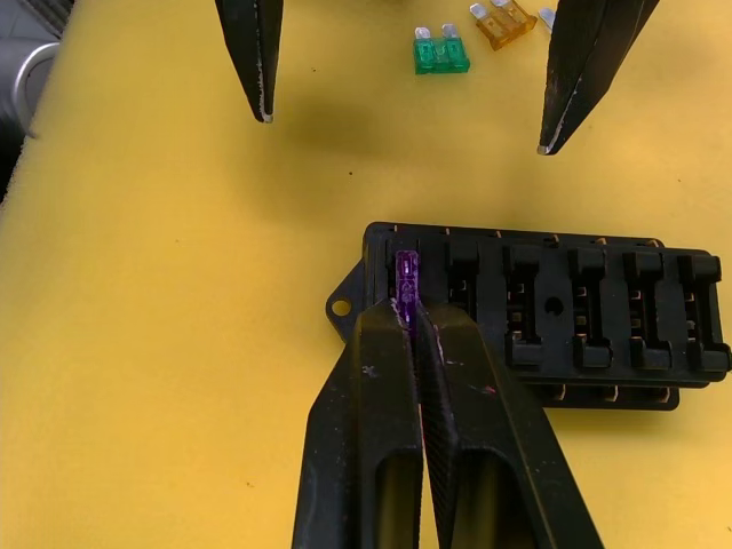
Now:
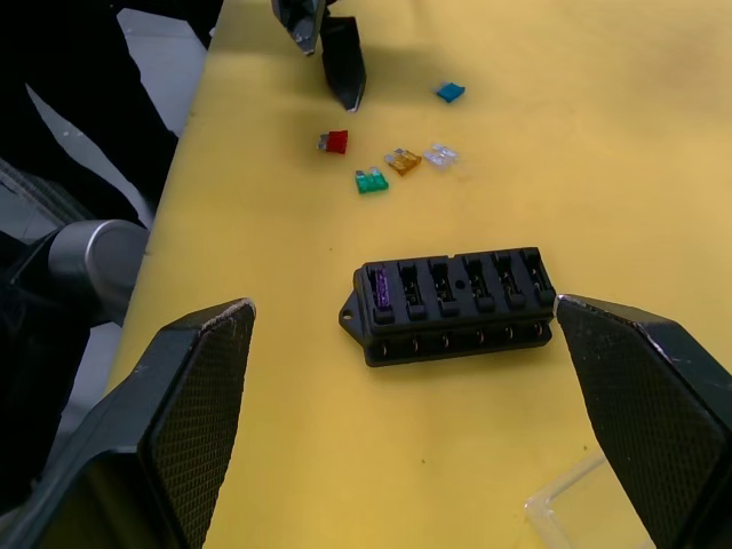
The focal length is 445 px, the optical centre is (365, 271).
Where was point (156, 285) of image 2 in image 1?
[41, 194]
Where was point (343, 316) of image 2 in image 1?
[335, 301]
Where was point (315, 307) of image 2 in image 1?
[297, 275]
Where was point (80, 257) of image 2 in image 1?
[9, 93]
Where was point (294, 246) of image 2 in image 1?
[280, 158]
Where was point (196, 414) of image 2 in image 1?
on the gripper
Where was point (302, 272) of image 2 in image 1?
[286, 209]
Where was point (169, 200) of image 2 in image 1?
[80, 37]
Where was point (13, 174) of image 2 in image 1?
out of view
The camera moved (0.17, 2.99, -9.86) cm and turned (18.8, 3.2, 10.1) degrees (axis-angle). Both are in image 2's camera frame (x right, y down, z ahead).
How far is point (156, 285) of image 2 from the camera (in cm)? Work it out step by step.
Match in image 1: (41, 194)
Lens distortion: small
Corrected for the turn = (41, 194) rotated by (-18.8, -3.2, -10.1) degrees = (-1, 405)
Disparity in x = -1 - 156 = -157 px
Pixels from centre = -1 - 365 = -366 px
Depth = (focal length * move right - pixels from centre * move ahead) / disparity = (445 * 0.17 - (-366) * (-9.86)) / (-157) = (75.65 - 3608.76) / (-157) = -3533.11 / (-157) = 22.5 cm
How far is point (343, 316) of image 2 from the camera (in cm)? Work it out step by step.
Match in image 1: (335, 301)
Lens distortion: small
Corrected for the turn = (335, 301) rotated by (-18.8, -3.2, -10.1) degrees = (326, 464)
Disparity in y = 464 - 316 = 148 px
Pixels from centre = 464 - 271 = 193 px
Depth = (focal length * move down - pixels from centre * move ahead) / disparity = (445 * 2.99 - 193 * (-9.86)) / 148 = (1330.55 - (-1902.98)) / 148 = 3233.53 / 148 = 21.8 cm
